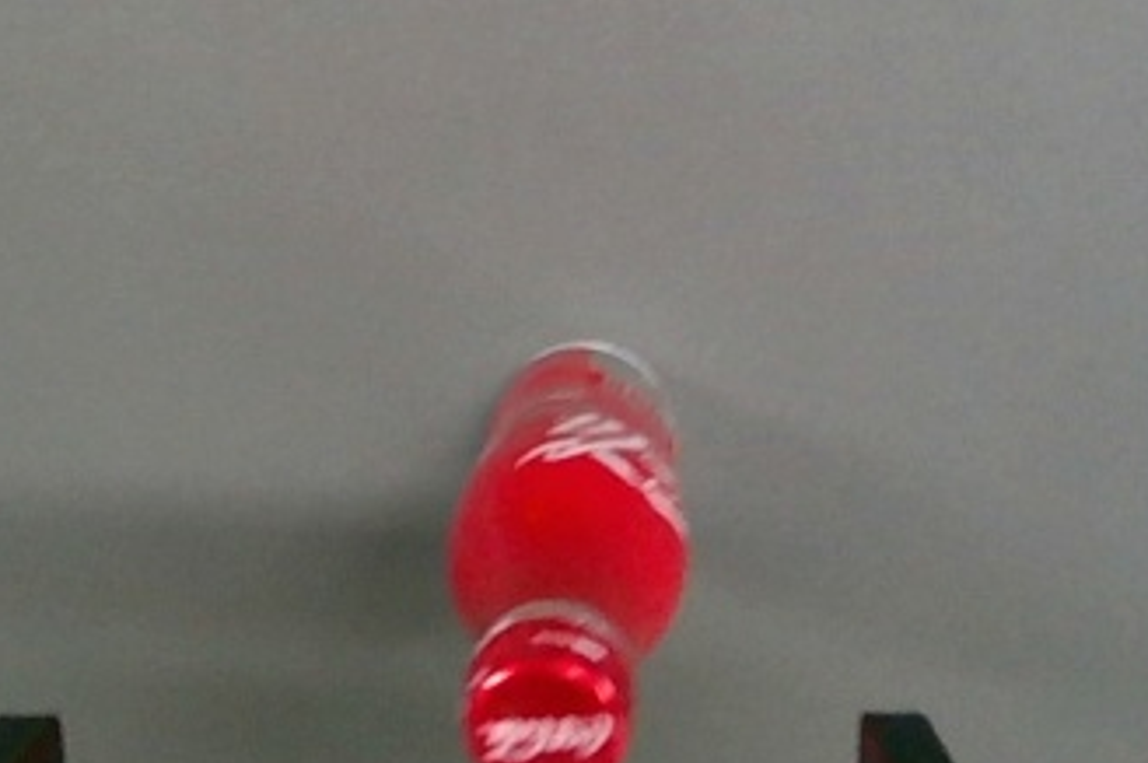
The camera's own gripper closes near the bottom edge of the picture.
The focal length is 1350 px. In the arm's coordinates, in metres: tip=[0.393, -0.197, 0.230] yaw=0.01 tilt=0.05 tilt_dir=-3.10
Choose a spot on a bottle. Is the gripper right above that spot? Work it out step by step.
Bottle: at (565, 523)
Going straight down, the gripper lands at: (514, 470)
Offset right in the image ≈ 0.011 m
Offset up in the image ≈ -0.006 m
Image right, in the arm's axes = (cos(yaw), sin(yaw)) = (cos(0.01), sin(0.01)) = (1.000, 0.010)
Image up, in the arm's axes = (-sin(yaw), cos(yaw)) = (-0.010, 1.000)
Move = offset right × image right + offset up × image up = 0.011 × (1.000, 0.010) + (-0.006) × (-0.010, 1.000) = (0.011, -0.006) m
Goal = tip + move = (0.393, -0.197) + (0.011, -0.006) = (0.404, -0.203) m
Length of the move = √(0.011² + (-0.006)²) = 0.013 m
Lined up (within 0.02 m)? 0.013 < 0.02, so yes
